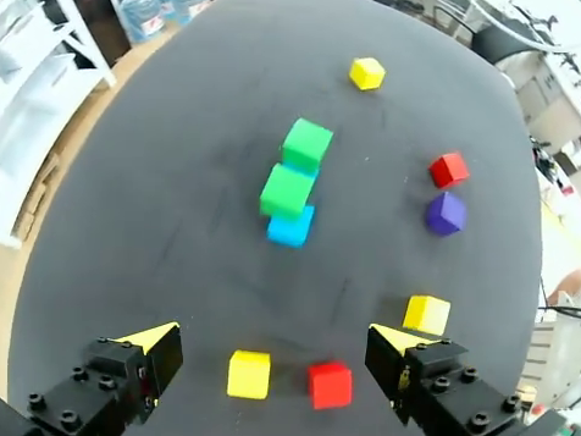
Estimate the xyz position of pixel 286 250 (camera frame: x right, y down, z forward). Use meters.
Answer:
(-0.004, 0.029, 0.225)

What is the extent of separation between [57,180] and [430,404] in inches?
60.09

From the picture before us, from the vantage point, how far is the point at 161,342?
8.0 cm

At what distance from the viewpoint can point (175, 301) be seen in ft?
0.66

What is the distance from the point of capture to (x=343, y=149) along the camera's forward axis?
26.4 centimetres

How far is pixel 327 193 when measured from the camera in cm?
24.6

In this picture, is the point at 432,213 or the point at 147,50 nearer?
the point at 432,213

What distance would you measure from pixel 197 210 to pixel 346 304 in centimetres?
16.0

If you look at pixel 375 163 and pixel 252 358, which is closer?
pixel 252 358

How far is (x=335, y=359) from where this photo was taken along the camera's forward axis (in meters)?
0.20

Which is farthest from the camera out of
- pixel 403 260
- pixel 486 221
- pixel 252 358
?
pixel 486 221

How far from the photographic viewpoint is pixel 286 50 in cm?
31.0

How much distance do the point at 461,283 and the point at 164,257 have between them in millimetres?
309

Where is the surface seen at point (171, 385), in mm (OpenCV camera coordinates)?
(-105, 149, 176)

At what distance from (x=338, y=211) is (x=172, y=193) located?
0.16 m

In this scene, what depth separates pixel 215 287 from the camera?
0.685 ft

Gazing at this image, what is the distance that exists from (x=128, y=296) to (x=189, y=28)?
40.9 centimetres

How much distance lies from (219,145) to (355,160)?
14.2 centimetres

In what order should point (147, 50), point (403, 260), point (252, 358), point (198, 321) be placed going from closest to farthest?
point (252, 358) → point (198, 321) → point (403, 260) → point (147, 50)

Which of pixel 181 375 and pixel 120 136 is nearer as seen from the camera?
pixel 181 375

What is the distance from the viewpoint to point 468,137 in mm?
301

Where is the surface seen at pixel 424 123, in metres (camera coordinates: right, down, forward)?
(0.178, -0.126, 0.293)

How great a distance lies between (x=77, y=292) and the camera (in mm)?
187
